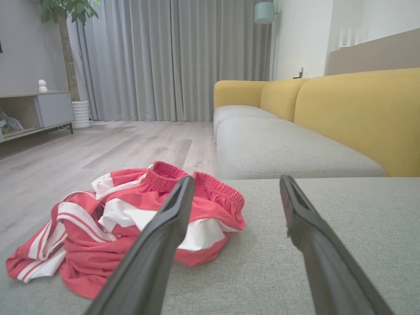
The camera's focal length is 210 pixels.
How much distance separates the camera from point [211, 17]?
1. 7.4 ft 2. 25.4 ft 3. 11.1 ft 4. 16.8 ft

3.

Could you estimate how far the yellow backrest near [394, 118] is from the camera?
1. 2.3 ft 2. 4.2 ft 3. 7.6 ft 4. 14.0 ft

1.

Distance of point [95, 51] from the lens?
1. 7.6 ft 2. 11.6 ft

2.

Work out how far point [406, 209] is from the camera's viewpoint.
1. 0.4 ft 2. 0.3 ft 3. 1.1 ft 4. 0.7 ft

3.

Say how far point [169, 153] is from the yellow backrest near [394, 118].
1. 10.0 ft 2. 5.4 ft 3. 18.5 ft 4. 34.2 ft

2.

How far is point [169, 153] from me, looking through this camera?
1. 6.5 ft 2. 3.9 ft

1.

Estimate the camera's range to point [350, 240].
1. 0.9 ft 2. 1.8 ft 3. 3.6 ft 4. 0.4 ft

1.

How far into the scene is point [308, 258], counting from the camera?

0.2 ft.

